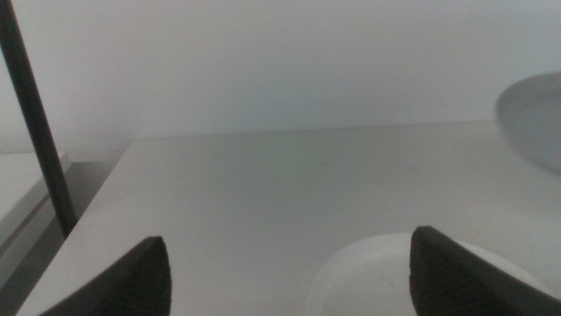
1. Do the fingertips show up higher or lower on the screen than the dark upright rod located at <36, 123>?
lower
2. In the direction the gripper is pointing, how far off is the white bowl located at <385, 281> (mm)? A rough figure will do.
173 mm
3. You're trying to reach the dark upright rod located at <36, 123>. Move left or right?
left
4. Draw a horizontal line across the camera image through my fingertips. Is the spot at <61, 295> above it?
no
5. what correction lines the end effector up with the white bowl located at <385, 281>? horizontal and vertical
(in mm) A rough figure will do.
right 84 mm; down 150 mm
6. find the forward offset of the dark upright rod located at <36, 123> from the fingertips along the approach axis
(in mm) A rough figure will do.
282 mm
